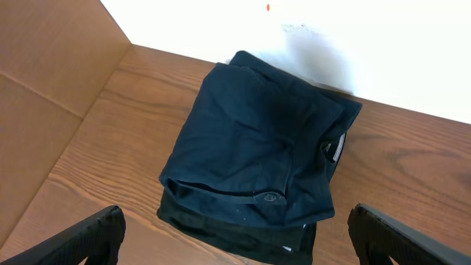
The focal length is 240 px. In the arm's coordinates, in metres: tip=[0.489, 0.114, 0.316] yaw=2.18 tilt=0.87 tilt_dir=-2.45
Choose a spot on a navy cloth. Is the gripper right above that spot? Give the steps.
Navy cloth: at (249, 169)
Going straight down, the gripper lands at: (256, 232)
Offset right in the image: about -0.006 m
Offset up in the image: about 0.084 m
Image right, in the arm's axes = (cos(yaw), sin(yaw)) = (cos(2.18), sin(2.18)) = (-0.572, 0.820)
Image up, in the arm's axes = (-sin(yaw), cos(yaw)) = (-0.820, -0.572)
Move = offset right * image right + offset up * image up = -0.006 * (-0.572, 0.820) + 0.084 * (-0.820, -0.572) = (-0.065, -0.053) m
Target = tip + move = (0.489, 0.114) + (-0.065, -0.053) = (0.424, 0.061) m
Distance to move = sqrt((-0.065)^2 + (-0.053)^2) = 0.084 m
Lined up (within 0.02 m)? 0.084 >= 0.02, so no
